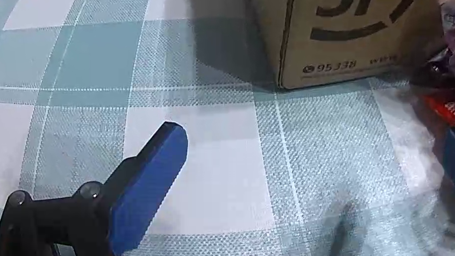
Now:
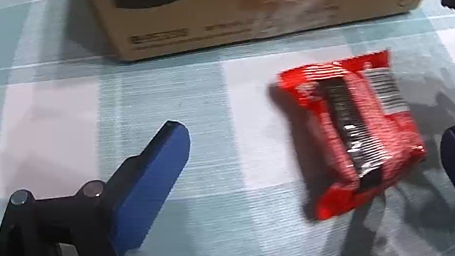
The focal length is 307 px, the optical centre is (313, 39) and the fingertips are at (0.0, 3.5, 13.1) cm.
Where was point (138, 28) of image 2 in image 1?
[315, 58]
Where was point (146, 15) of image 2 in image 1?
[328, 46]
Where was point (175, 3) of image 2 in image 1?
[360, 38]
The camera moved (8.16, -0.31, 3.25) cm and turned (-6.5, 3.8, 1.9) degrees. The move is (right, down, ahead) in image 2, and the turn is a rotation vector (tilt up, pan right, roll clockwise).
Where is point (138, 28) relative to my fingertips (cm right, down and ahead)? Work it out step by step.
Same point in image 1: (315, 58)
Lens distortion: too large to triangulate
Estimated depth ≈ 14.0 cm
Right of the camera ≈ -9.0 cm
Down from the camera ≈ -0.6 cm
From the fingertips = (right, down, depth) - fingertips = (-9.0, -0.6, 14.0) - (0.0, 3.5, 13.1) = (-9.0, -4.1, 0.9) cm
Between the fingers? no
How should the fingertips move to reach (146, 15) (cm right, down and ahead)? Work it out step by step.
Same point in image 1: (328, 46)
Lens distortion: too large to triangulate
Estimated depth ≈ 13.5 cm
Right of the camera ≈ -8.2 cm
Down from the camera ≈ -1.2 cm
From the fingertips = (right, down, depth) - fingertips = (-8.2, -1.2, 13.5) - (0.0, 3.5, 13.1) = (-8.2, -4.7, 0.4) cm
Between the fingers? no
